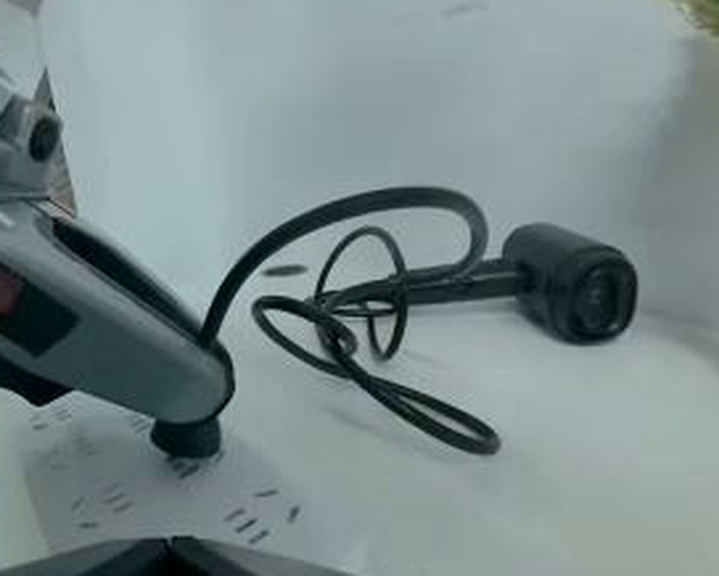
depth of the power strip near (122, 498)
12.0 centimetres
depth from camera for the spot at pixel (183, 241)
82.7 centimetres
From the power strip near (122, 498), how far is the spot at pixel (265, 336)?
22.9 centimetres
Find the distance between the spot at pixel (62, 14) and the camera.
67.1 centimetres
Let me know whether the spot at pixel (210, 418) is farther from the camera than 6.5 centimetres. Return a boolean.
True
What's the z-distance of the spot at pixel (265, 336) from the camera?
34.5 centimetres
Depth-wise, the spot at pixel (80, 373) or the spot at pixel (527, 405): which comes first?
The spot at pixel (80, 373)
How much distance separates the camera from the spot at pixel (136, 284)?
13.7 centimetres
